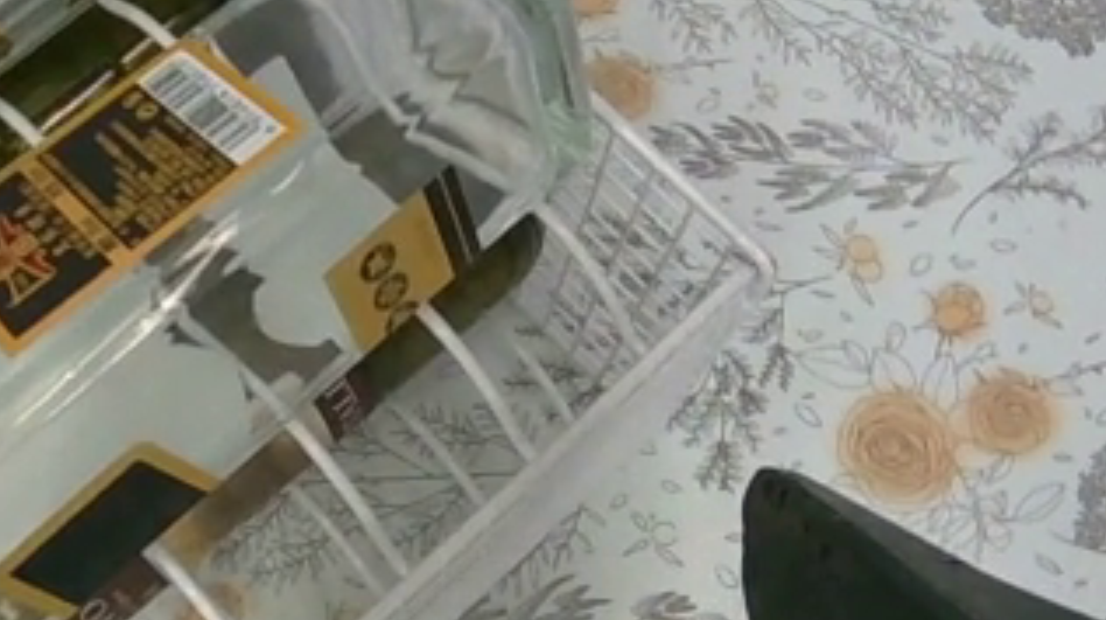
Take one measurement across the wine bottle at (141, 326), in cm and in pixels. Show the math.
Actual span ≈ 7.6 cm
Edges: (15, 162), (241, 456)
Span in pixels = √((241 - 15)² + (456 - 162)²) = 371 px
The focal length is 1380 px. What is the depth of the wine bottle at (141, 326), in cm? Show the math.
Depth = focal length · actual span / span in pixels = 1380 · 7.6 / 371 = 28.3 cm
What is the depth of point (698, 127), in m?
0.497
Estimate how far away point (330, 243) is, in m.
0.274
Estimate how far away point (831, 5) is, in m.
0.514
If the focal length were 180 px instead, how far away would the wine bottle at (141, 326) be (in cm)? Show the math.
Depth = focal length · actual span / span in pixels = 180 · 7.6 / 371 = 3.7 cm
